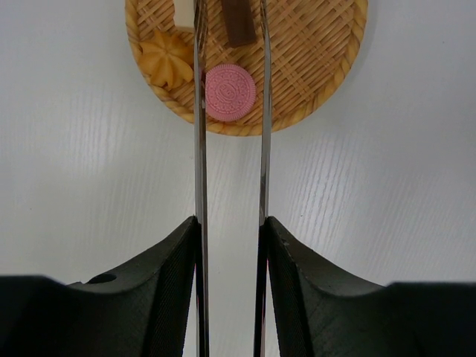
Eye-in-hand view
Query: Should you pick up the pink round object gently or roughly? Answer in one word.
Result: Gently
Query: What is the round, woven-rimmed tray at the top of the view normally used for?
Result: It is normally used for holding or serving small items.
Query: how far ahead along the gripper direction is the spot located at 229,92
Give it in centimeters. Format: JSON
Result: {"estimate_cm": 11.6}
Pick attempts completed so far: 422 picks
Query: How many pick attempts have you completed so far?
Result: I have completed 422 picks so far.
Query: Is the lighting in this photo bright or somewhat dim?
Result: The lighting is somewhat dim, with a greyish look to the scene.
